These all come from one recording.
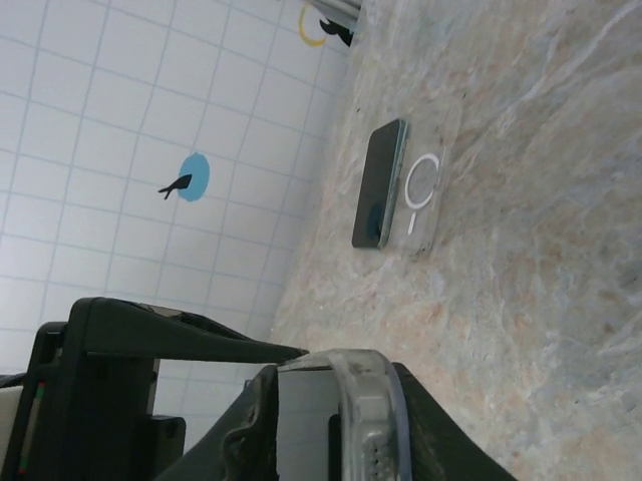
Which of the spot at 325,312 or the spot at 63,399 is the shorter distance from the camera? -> spot at 63,399
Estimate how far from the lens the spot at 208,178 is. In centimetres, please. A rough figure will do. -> 69
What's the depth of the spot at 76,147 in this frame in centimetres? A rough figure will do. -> 61
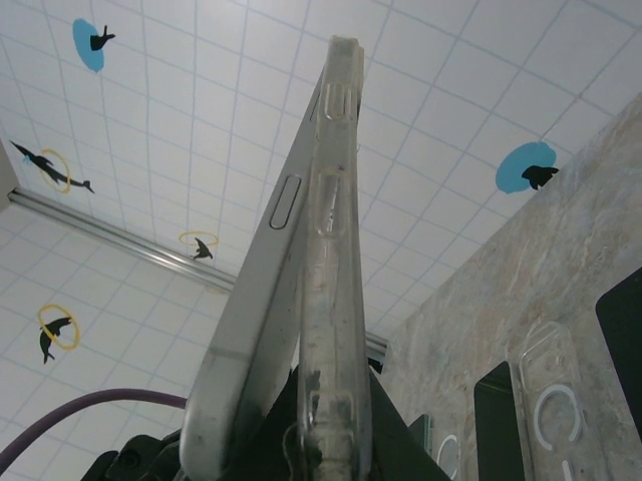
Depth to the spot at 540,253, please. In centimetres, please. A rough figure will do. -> 46
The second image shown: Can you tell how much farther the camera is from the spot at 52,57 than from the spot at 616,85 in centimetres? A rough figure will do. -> 20
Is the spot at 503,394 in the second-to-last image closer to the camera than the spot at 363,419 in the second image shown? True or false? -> False.
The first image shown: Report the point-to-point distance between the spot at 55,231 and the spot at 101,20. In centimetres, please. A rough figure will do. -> 34
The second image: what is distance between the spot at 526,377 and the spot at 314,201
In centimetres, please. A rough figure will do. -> 39
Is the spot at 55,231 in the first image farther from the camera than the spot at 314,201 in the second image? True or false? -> True.
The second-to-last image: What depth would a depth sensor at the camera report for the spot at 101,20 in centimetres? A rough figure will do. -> 59
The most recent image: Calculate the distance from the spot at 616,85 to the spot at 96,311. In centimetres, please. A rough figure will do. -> 96
